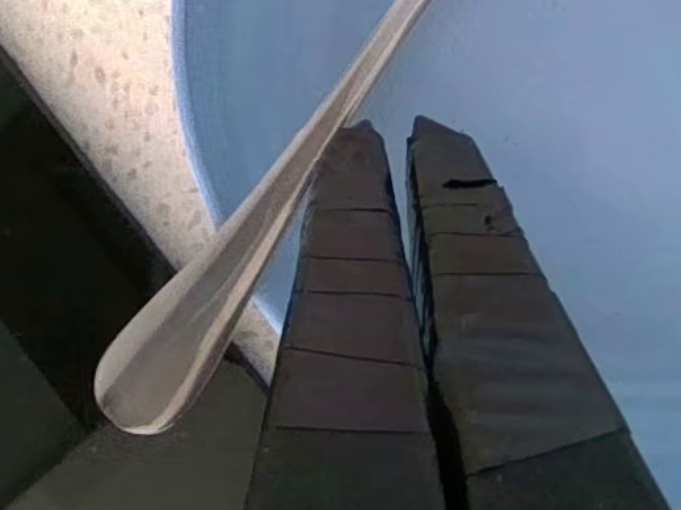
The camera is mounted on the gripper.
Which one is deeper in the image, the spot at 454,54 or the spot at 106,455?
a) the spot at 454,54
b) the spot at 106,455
b

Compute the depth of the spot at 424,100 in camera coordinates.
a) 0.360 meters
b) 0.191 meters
b

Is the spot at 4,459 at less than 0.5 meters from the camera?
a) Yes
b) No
a

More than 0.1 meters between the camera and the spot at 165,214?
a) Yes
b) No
a

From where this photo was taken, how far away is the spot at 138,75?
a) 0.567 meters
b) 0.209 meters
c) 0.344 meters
b

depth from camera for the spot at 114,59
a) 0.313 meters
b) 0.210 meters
b

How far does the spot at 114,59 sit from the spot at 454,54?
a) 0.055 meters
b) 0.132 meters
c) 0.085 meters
c

